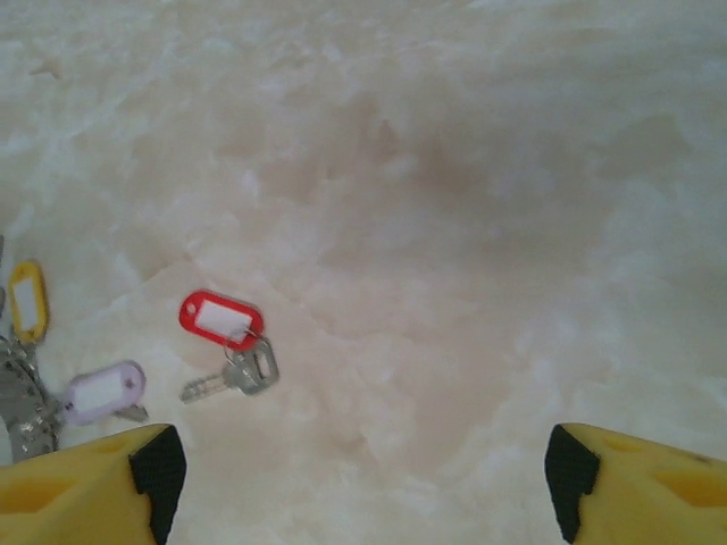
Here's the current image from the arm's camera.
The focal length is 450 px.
Which object is closer to the gripper's fingertips, the yellow tag at <25, 298> or the keys?
a) the keys b) the yellow tag

a)

To bring the red oblong tag at <218, 319> to the yellow tag at <25, 298>, should the robot move it toward the left or the right side of the image?
a) right b) left

b)

Would the gripper fingertips be able to reach the pale lilac tag at <103, 392> by moving at most 30 cm in a straight line?
a) Yes b) No

a)

